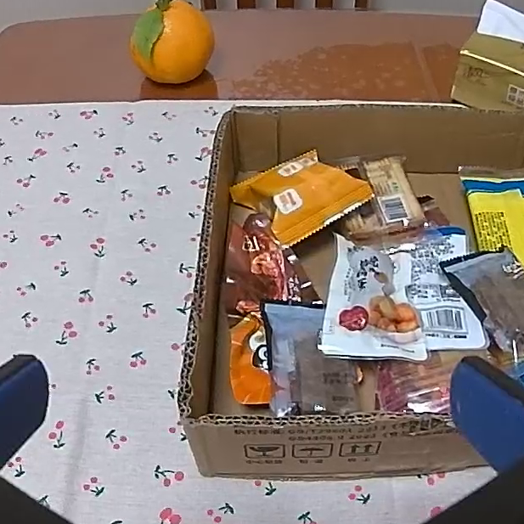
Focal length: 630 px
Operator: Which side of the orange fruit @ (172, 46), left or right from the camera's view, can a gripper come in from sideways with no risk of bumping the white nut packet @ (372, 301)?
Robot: left
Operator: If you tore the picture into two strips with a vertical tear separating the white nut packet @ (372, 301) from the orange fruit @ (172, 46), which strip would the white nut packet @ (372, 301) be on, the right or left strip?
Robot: right
